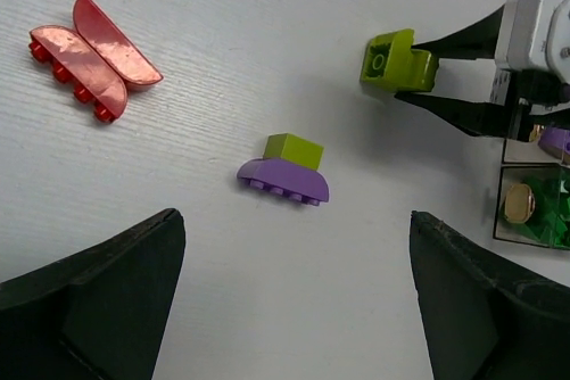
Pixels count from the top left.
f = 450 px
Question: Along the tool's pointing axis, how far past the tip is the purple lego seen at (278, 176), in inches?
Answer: 4.4 inches more.

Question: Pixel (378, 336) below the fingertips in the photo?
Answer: Yes.

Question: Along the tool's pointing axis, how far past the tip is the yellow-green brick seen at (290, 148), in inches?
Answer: 5.2 inches more.

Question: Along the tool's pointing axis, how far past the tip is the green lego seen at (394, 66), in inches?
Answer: 8.4 inches more.

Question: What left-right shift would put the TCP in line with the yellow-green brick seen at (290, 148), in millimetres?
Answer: Looks like 10 millimetres to the left.

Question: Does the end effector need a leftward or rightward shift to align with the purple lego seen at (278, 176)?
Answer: Looks like left.

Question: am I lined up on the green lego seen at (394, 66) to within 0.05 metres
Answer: No

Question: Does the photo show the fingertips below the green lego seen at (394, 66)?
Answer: Yes.

